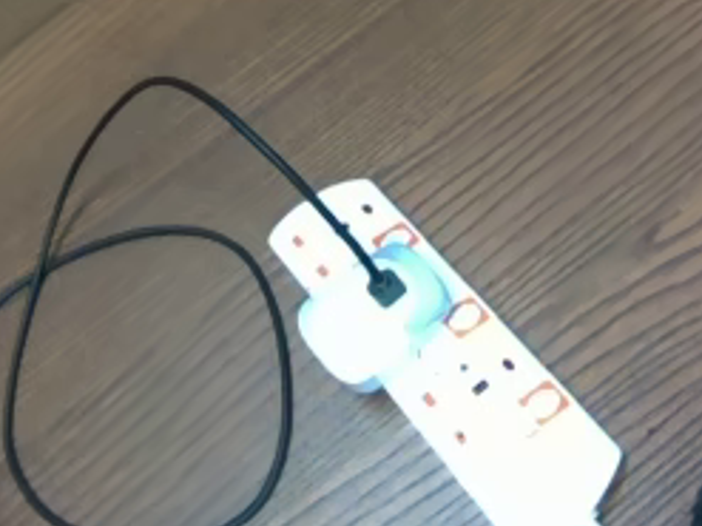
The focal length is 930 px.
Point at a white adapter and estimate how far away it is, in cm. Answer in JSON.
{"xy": [427, 348], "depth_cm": 44.7}
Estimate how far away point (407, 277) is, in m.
0.43
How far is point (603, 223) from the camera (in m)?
0.47
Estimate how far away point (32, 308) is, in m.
0.55
